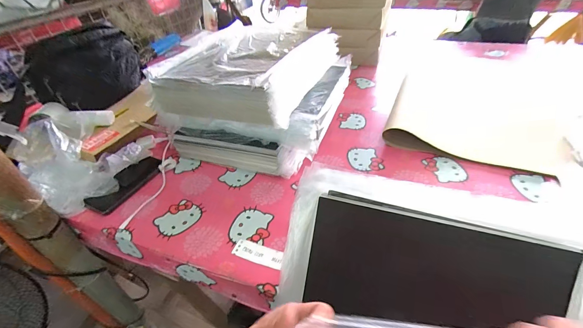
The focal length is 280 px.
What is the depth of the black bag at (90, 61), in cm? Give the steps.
Edges: (25, 73), (142, 73)
Actual size ≈ 29.7 cm
Apparent size = 142 − 25 = 117 px
Depth = focal length × actual size / apparent size = 280 × 29.7 / 117 = 71.1 cm
